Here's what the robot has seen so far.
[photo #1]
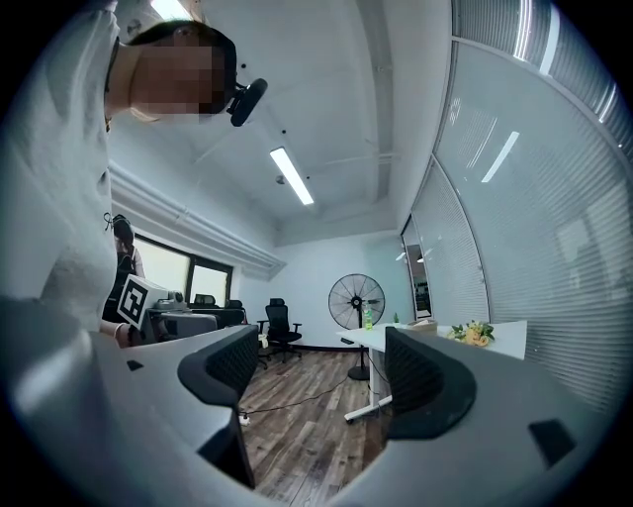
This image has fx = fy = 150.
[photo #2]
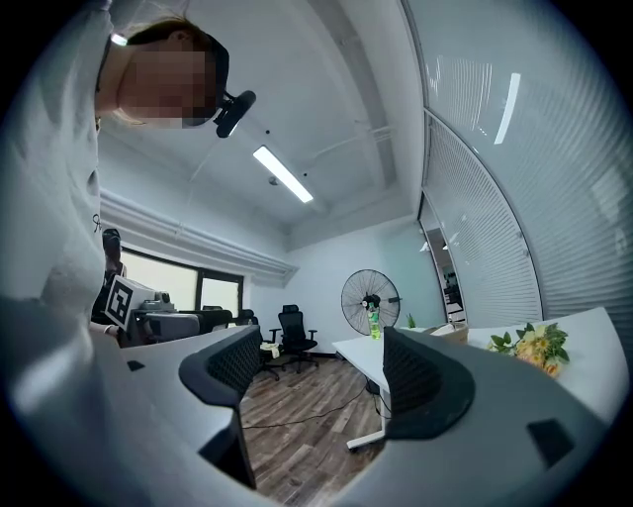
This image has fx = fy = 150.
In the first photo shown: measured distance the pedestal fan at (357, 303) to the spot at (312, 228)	2.29 m.
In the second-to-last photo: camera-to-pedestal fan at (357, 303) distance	1.98 m.
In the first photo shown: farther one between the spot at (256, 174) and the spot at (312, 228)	The spot at (312, 228).
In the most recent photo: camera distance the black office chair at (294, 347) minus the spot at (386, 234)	-0.45 m.
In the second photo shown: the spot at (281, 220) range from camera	3.78 m.
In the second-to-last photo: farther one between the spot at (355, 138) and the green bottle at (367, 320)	The spot at (355, 138).
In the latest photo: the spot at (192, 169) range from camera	1.95 m.
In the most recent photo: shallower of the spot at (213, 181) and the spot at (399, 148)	The spot at (399, 148).
